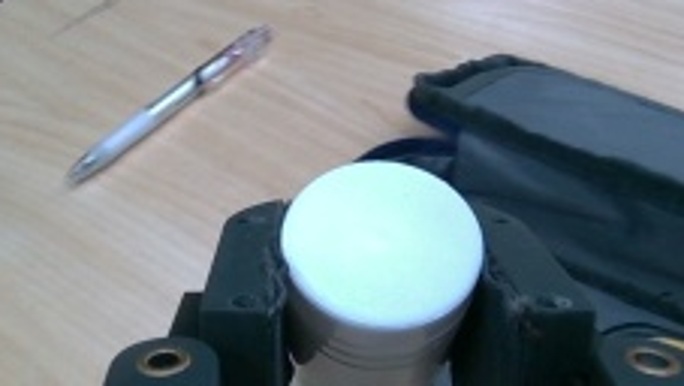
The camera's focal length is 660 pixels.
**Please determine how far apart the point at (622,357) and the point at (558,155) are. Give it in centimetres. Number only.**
18.3

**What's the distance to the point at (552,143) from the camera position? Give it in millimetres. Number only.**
245

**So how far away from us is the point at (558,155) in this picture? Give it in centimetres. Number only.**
24.5

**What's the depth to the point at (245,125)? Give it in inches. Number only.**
13.3

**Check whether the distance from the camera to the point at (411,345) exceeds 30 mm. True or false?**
true

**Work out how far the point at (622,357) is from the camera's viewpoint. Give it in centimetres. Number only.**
7.2

